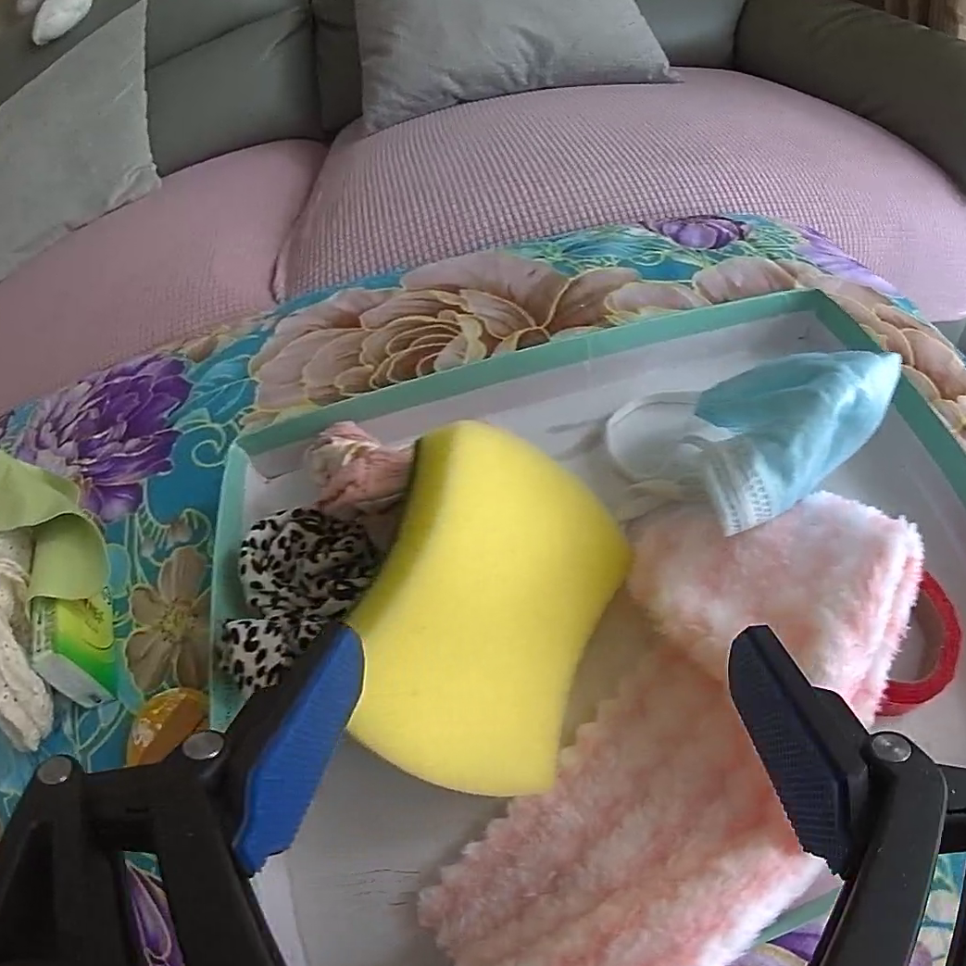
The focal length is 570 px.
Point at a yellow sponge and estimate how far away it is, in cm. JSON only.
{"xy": [492, 608], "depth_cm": 15.0}
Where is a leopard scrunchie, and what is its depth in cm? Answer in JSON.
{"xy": [294, 583], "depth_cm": 19.1}
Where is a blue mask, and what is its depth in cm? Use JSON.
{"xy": [798, 433], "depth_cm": 13.9}
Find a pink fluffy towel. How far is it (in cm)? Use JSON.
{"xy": [696, 758], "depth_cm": 15.3}
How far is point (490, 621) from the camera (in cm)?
14.9
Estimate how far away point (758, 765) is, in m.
0.14
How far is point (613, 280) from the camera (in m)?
0.33
